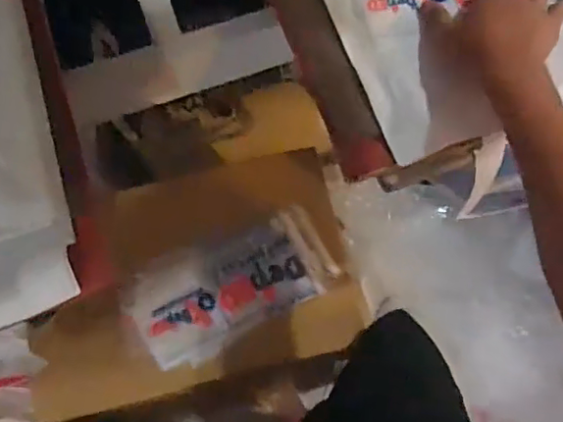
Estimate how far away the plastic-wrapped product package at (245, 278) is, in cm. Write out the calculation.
Edge pixels: (139, 337), (316, 231)
Actual size ≈ 29.1 cm
Size in pixels = √((316 − 139)² + (337 − 231)²) = 206 px
Focal length ≈ 570 px
Distance from the camera = focal length × actual size / size in pixels = 570 × 29.1 / 206 = 80.5 cm
